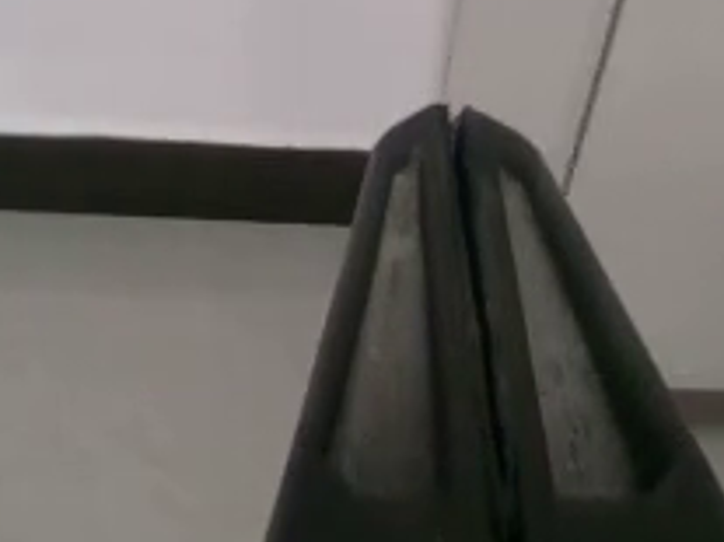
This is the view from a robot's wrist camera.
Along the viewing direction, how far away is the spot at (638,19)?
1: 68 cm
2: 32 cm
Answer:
2
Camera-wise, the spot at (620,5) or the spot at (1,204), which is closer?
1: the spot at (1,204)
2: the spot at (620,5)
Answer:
2
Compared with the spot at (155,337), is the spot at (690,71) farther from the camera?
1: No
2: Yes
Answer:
1
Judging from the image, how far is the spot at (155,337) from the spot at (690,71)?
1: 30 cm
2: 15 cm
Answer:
1
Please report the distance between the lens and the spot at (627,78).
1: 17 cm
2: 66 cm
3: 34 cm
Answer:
3
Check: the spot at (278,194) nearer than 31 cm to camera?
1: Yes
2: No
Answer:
2
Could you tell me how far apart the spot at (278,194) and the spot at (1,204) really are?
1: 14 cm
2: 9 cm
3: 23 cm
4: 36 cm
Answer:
1
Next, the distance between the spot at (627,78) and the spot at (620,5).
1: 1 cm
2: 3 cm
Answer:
2
